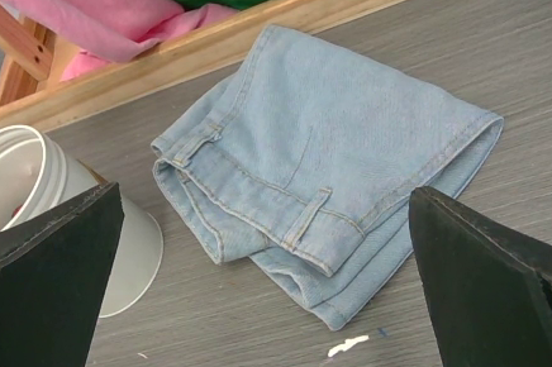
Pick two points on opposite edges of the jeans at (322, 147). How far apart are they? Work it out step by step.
Physical size ≈ 21.3 cm
Opposite edges: (232, 259), (387, 67)
Size in pixels = √((387 − 232)² + (259 − 67)²) = 247 px
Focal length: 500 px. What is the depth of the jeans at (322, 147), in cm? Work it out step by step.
Distance = focal length × physical size / size in pixels = 500 × 21.3 / 247 = 43.1 cm
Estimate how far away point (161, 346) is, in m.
0.402
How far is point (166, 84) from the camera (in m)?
0.565
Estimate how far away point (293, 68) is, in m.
0.476
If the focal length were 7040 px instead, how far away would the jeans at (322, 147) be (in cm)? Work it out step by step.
Distance = focal length × physical size / size in pixels = 7040 × 21.3 / 247 = 607.1 cm
